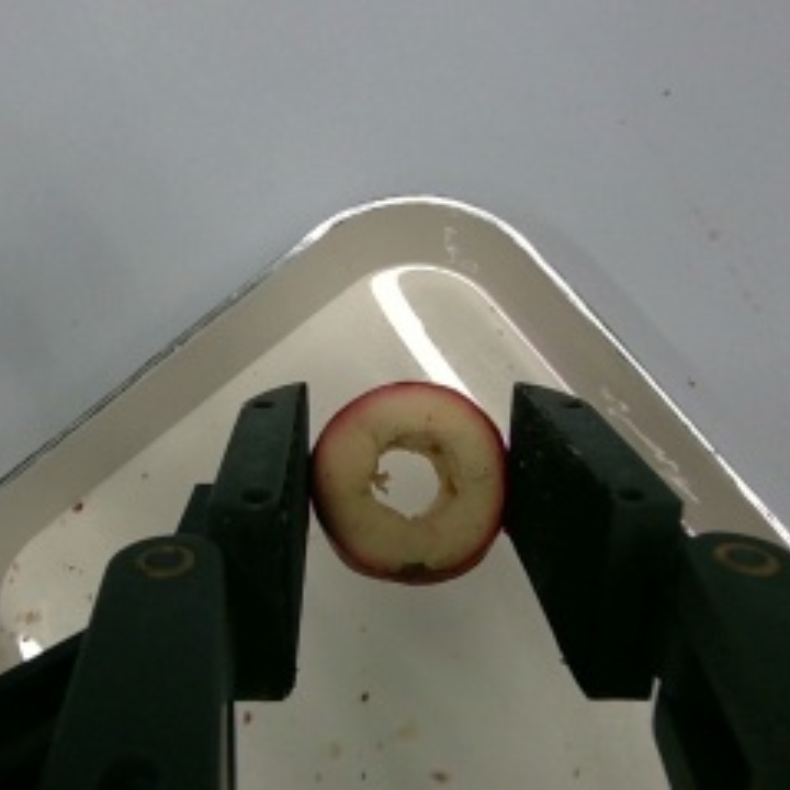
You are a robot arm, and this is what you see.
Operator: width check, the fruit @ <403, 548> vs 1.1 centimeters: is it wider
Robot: Yes.
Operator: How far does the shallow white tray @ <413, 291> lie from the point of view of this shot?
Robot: About 16 centimeters.
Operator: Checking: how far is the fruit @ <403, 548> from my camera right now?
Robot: About 8 centimeters.
